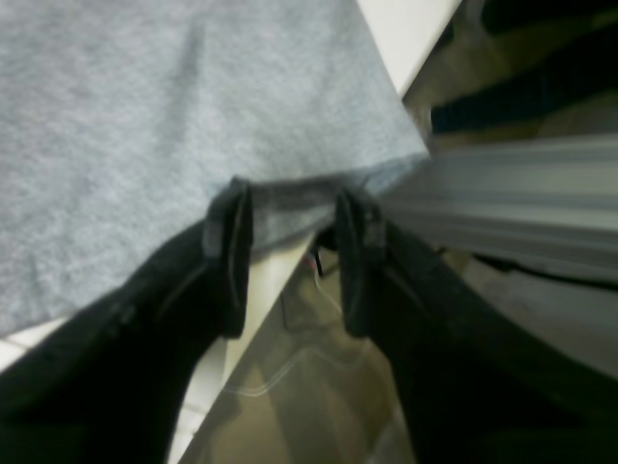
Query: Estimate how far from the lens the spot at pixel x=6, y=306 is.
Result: 11.0 centimeters
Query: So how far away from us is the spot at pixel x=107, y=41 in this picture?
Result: 11.6 centimeters
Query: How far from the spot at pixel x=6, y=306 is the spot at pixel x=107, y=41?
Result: 9.4 centimeters
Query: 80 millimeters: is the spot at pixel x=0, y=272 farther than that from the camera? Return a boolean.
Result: true
